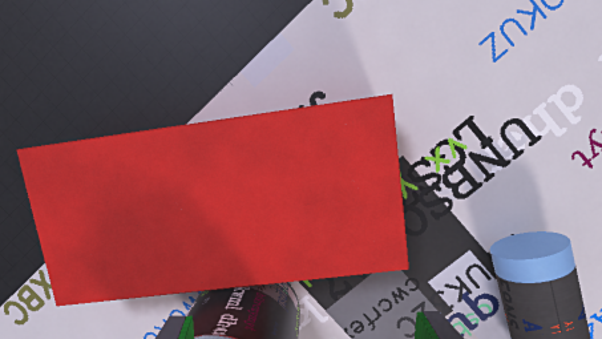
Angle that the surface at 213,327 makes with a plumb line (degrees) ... 0
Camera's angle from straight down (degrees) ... 7
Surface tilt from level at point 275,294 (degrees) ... 90
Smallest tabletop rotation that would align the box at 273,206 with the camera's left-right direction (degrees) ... 8
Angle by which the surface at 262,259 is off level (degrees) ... 0
